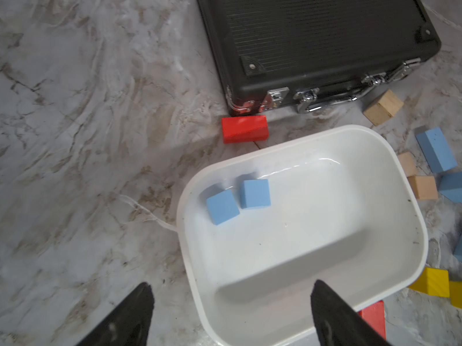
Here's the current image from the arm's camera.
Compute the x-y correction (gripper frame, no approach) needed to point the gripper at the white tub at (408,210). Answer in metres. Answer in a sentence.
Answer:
Go 0.193 m to the right and 0.037 m down.
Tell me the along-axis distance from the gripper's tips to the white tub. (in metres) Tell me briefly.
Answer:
The white tub: 0.113 m.
